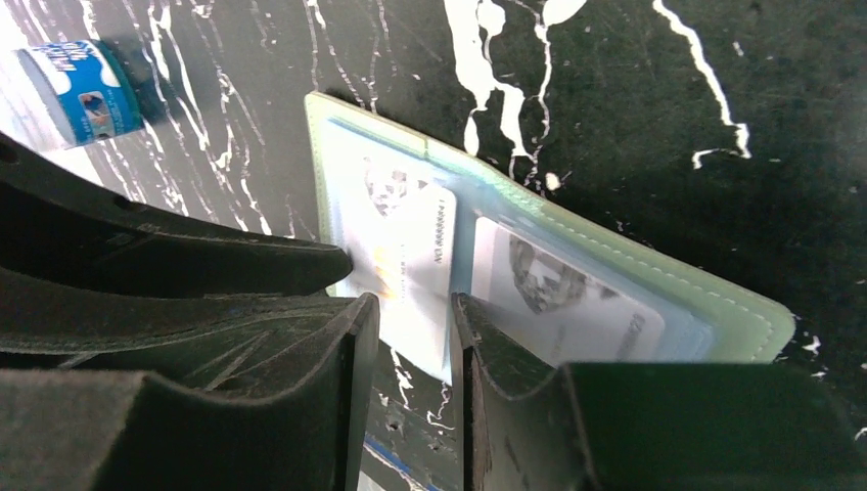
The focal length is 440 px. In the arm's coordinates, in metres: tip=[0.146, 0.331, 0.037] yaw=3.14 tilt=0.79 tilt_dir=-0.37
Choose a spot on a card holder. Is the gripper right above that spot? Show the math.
Card holder: at (709, 322)
Going straight down, the gripper lands at: (439, 282)
Error right in the picture: about 0.079 m
Error up in the picture: about 0.031 m (as if seen from straight overhead; perspective puts the point's pixel below the landing spot)
Picture right, in the arm's axes = (cos(yaw), sin(yaw)) = (cos(3.14), sin(3.14)) = (-1.000, 0.002)
Picture up, in the arm's axes = (-sin(yaw), cos(yaw)) = (-0.002, -1.000)
Move = error right * picture right + error up * picture up = 0.079 * (-1.000, 0.002) + 0.031 * (-0.002, -1.000) = (-0.079, -0.031) m
Target = tip + move = (0.146, 0.331) + (-0.079, -0.031) = (0.067, 0.300) m
Distance to move = sqrt((-0.079)^2 + (-0.031)^2) = 0.085 m
Lined up (within 0.02 m)? 0.085 >= 0.02, so no
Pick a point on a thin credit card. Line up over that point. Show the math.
Thin credit card: at (573, 319)
Going straight down, the gripper lands at: (439, 282)
Error right in the picture: about 0.050 m
Error up in the picture: about 0.016 m (as if seen from straight overhead; perspective puts the point's pixel below the landing spot)
Picture right, in the arm's axes = (cos(yaw), sin(yaw)) = (cos(3.14), sin(3.14)) = (-1.000, 0.002)
Picture up, in the arm's axes = (-sin(yaw), cos(yaw)) = (-0.002, -1.000)
Move = error right * picture right + error up * picture up = 0.050 * (-1.000, 0.002) + 0.016 * (-0.002, -1.000) = (-0.050, -0.016) m
Target = tip + move = (0.146, 0.331) + (-0.050, -0.016) = (0.096, 0.315) m
Distance to move = sqrt((-0.050)^2 + (-0.016)^2) = 0.052 m
Lined up already (within 0.02 m)? 0.052 >= 0.02, so no
